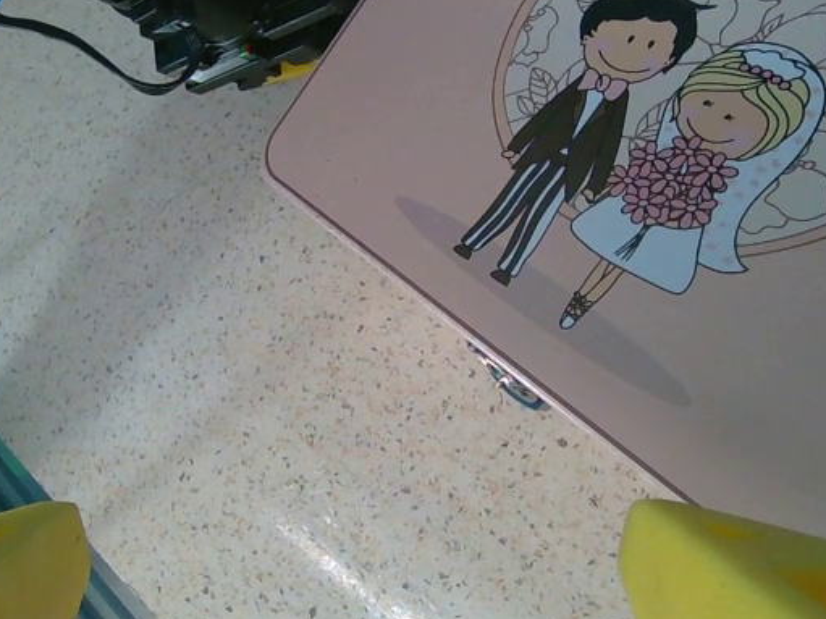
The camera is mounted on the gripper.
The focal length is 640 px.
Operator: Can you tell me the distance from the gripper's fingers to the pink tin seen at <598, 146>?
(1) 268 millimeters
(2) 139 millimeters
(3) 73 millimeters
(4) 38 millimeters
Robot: 2
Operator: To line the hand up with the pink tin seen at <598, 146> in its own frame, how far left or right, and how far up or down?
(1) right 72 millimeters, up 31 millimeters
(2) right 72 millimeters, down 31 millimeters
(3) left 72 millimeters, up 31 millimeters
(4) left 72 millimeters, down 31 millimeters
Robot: 1
